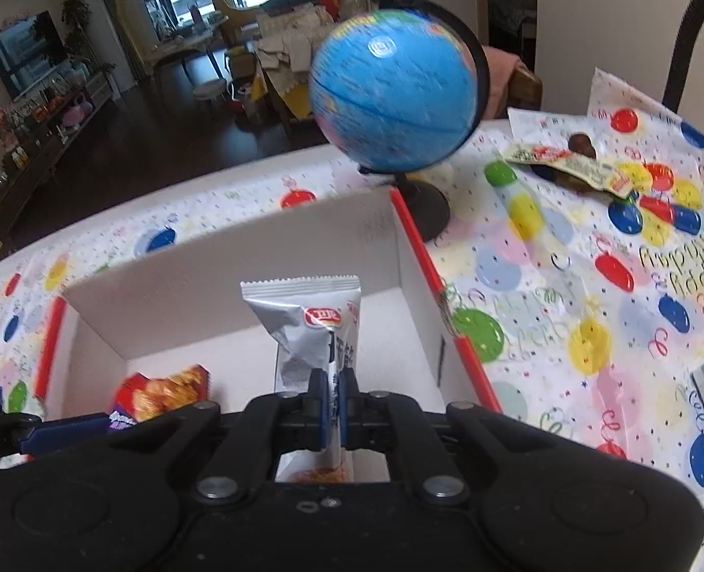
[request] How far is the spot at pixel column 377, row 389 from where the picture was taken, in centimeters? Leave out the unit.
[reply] 28.6
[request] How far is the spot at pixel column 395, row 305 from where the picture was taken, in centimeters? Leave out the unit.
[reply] 32.9
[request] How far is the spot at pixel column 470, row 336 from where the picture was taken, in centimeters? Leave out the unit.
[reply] 30.0
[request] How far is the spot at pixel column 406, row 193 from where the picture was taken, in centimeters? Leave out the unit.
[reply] 38.0
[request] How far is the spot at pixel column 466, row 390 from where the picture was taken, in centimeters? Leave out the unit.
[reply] 19.0
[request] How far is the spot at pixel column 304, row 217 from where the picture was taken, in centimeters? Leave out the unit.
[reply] 26.5
